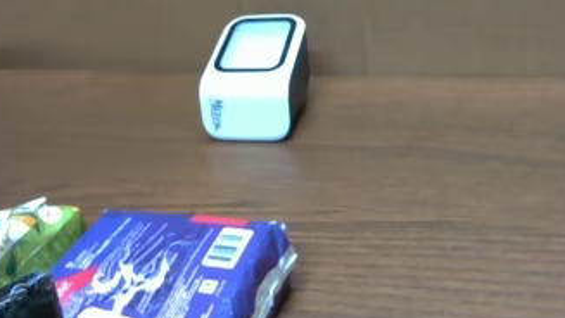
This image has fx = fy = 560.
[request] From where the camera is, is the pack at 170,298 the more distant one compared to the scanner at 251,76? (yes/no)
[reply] no
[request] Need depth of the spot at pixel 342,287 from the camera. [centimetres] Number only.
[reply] 36
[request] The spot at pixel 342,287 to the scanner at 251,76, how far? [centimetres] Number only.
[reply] 24
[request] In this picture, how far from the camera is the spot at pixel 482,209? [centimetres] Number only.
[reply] 41
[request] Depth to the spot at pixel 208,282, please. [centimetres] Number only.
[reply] 30
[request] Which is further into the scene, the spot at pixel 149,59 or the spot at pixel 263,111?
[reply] spot at pixel 149,59
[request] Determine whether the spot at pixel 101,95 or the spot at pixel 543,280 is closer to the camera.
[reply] spot at pixel 543,280
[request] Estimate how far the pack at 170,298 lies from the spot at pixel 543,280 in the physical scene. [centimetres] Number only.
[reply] 22
